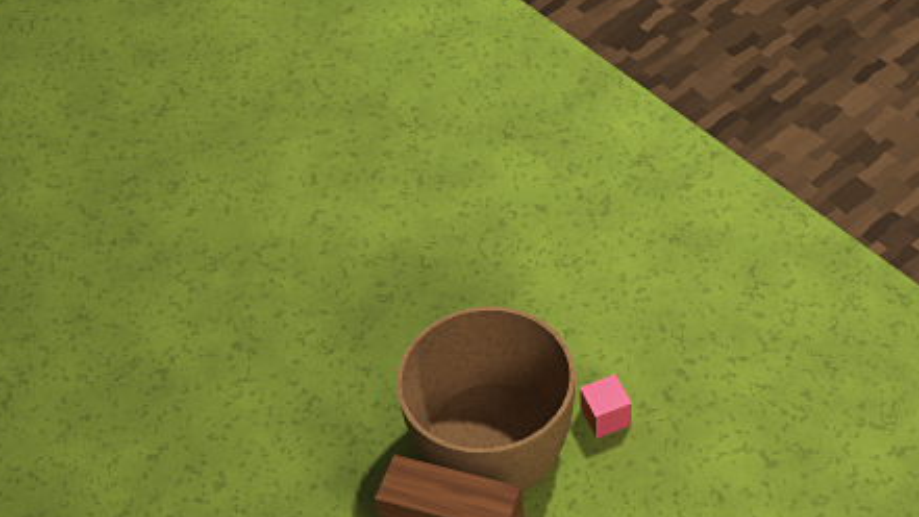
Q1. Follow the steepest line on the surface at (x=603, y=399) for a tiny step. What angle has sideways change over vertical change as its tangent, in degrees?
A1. 89°

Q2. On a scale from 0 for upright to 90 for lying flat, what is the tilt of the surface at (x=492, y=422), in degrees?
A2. 90°

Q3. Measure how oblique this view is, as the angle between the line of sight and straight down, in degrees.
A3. 40°

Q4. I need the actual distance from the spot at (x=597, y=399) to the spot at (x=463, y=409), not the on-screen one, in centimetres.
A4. 8.7 centimeters

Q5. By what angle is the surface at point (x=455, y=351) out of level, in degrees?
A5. 83°

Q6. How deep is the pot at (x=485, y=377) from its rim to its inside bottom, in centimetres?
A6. 6.4 centimeters

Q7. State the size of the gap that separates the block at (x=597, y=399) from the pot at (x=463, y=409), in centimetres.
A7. 1.1 centimeters

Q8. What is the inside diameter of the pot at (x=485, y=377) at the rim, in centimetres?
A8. 10.0 centimeters

